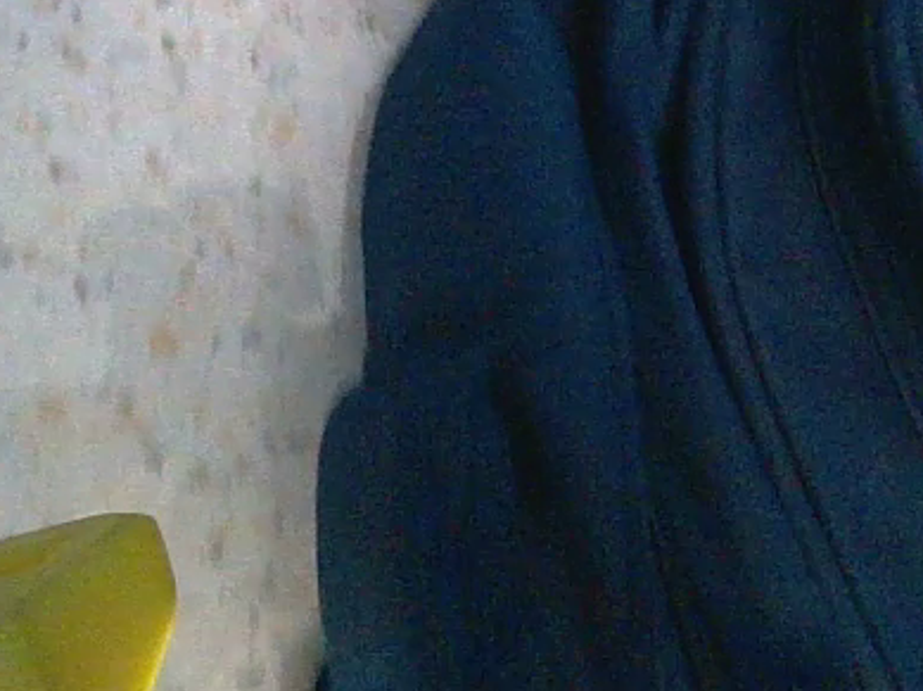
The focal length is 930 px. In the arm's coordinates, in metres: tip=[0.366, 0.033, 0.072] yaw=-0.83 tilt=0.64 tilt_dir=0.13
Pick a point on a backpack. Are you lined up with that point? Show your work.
Backpack: at (765, 286)
Where the gripper would land if lowered vertically: (457, 473)
Error right in the picture ≈ 0.056 m
Error up in the picture ≈ 0.029 m
Picture right, in the arm's axes = (cos(yaw), sin(yaw)) = (cos(-0.83), sin(-0.83)) = (0.675, -0.738)
Picture up, in the arm's axes = (-sin(yaw), cos(yaw)) = (0.738, 0.675)
Move = error right · picture right + error up · picture up = 0.056 · (0.675, -0.738) + 0.029 · (0.738, 0.675) = (0.059, -0.022) m
Goal = tip + move = (0.366, 0.033) + (0.059, -0.022) = (0.425, 0.011) m
Distance to move = √(0.059² + (-0.022)²) = 0.063 m
Lined up (within 0.02 m)? 0.063 ≥ 0.02, so no
